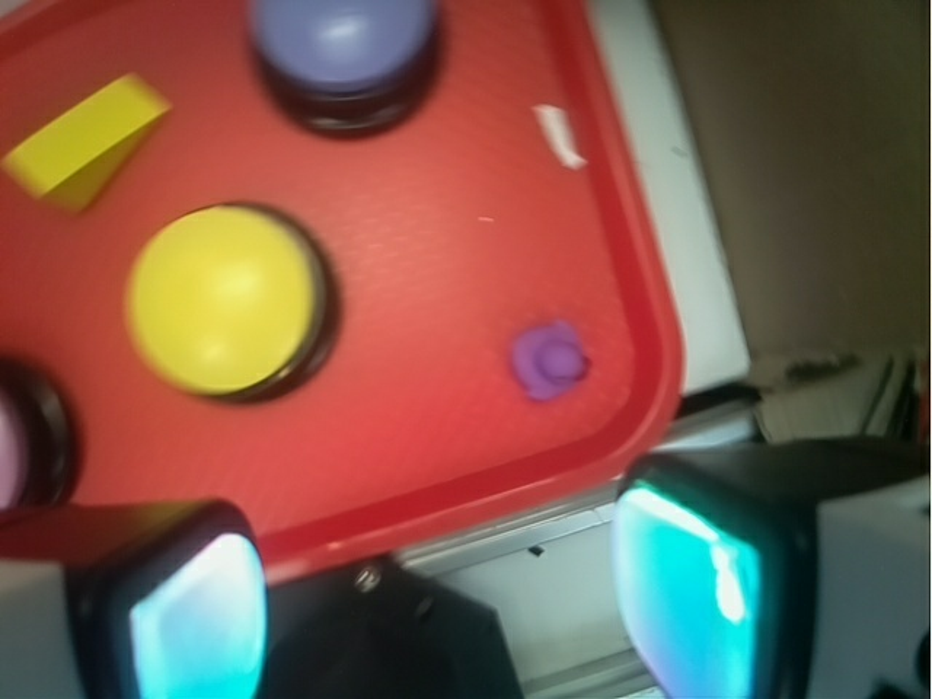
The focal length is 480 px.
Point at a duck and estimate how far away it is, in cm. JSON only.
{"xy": [551, 361], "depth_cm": 20.4}
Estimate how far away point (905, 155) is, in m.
0.14
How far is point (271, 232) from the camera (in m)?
0.19
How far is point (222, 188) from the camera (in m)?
0.22
